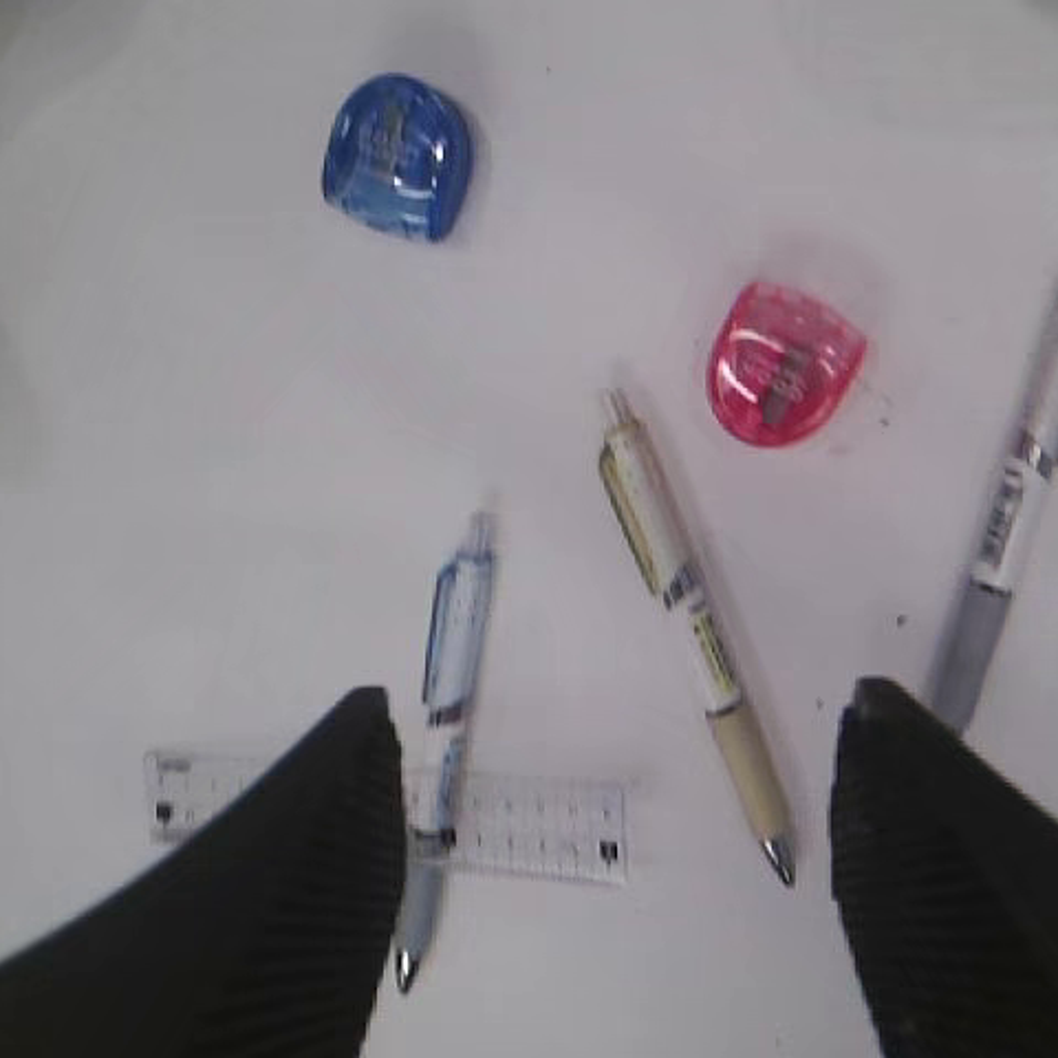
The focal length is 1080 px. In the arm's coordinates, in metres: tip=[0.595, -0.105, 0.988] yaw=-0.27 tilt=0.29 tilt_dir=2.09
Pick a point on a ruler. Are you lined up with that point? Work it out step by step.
Ruler: pixel (536, 827)
Where the gripper would land: (731, 439)
Error right in the image ≈ -0.057 m
Error up in the image ≈ -0.125 m
Image right, in the arm's axes = (cos(yaw), sin(yaw)) = (cos(-0.27), sin(-0.27)) = (0.964, -0.267)
Image up, in the arm's axes = (-sin(yaw), cos(yaw)) = (0.267, 0.964)
Move = error right · image right + error up · image up = -0.057 · (0.964, -0.267) + (-0.125) · (0.267, 0.964) = (-0.088, -0.105) m
Target = tip + move = (0.595, -0.105) + (-0.088, -0.105) = (0.507, -0.210) m
Length of the move = √((-0.088)² + (-0.105)²) = 0.137 m
Lined up (within 0.02 m)? 0.137 ≥ 0.02, so no
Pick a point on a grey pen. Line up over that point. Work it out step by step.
Grey pen: pixel (463, 583)
Where the gripper would land: (731, 439)
Error right in the image ≈ -0.077 m
Error up in the image ≈ -0.046 m
Image right, in the arm's axes = (cos(yaw), sin(yaw)) = (cos(-0.27), sin(-0.27)) = (0.964, -0.267)
Image up, in the arm's axes = (-sin(yaw), cos(yaw)) = (0.267, 0.964)
Move = error right · image right + error up · image up = -0.077 · (0.964, -0.267) + (-0.046) · (0.267, 0.964) = (-0.087, -0.024) m
Target = tip + move = (0.595, -0.105) + (-0.087, -0.024) = (0.508, -0.129) m
Length of the move = √((-0.087)² + (-0.024)²) = 0.090 m
Lined up before the move (within 0.02 m)? 0.090 ≥ 0.02, so no
